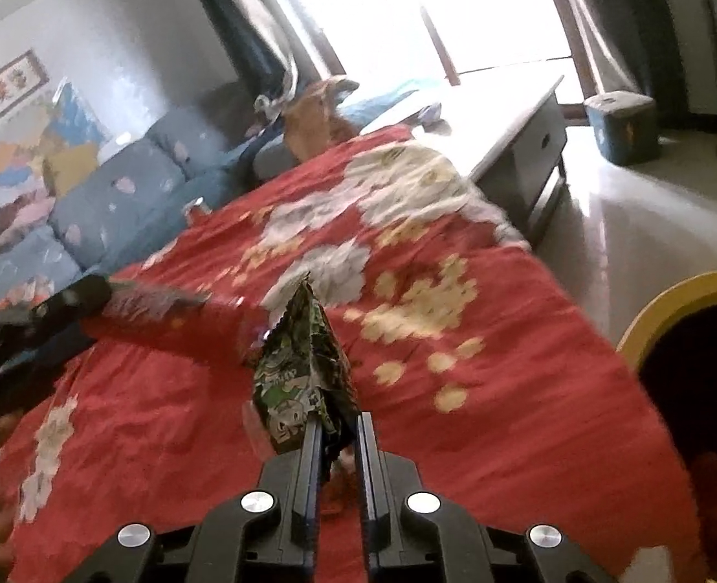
the point at (415,22) z distance from camera (cm) = 200.8
the red floral bedspread @ (504,393) compared to the yellow-rimmed round bin @ (659,316), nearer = red floral bedspread
the crumpled green printed snack wrapper @ (303,374)-the point at (57,78) closer to camera = crumpled green printed snack wrapper @ (303,374)
farther-by the point at (404,72) vs the point at (94,267) (cm) = 31.0
